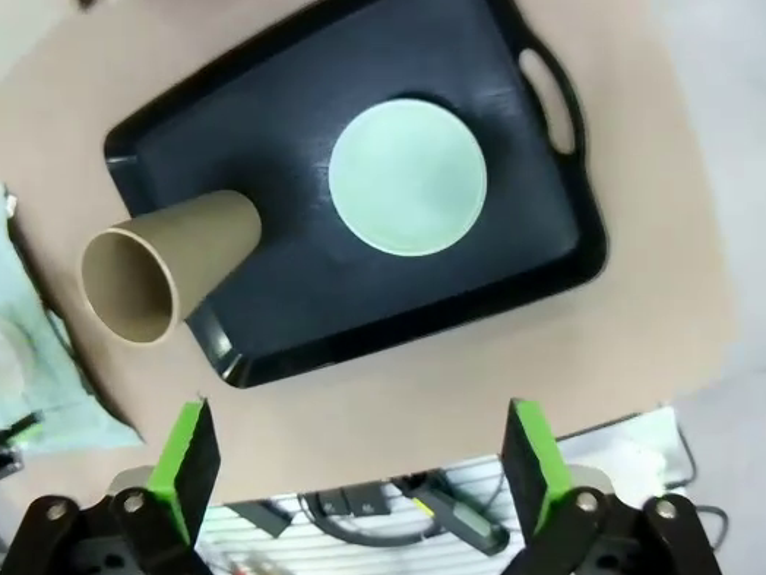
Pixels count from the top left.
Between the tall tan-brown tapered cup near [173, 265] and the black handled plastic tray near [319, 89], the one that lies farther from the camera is the black handled plastic tray.
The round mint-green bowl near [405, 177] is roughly 11.3 centimeters across.
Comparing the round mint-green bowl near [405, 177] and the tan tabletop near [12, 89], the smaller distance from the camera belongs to the round mint-green bowl.
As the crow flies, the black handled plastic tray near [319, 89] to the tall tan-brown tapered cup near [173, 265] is 19.4 centimeters.
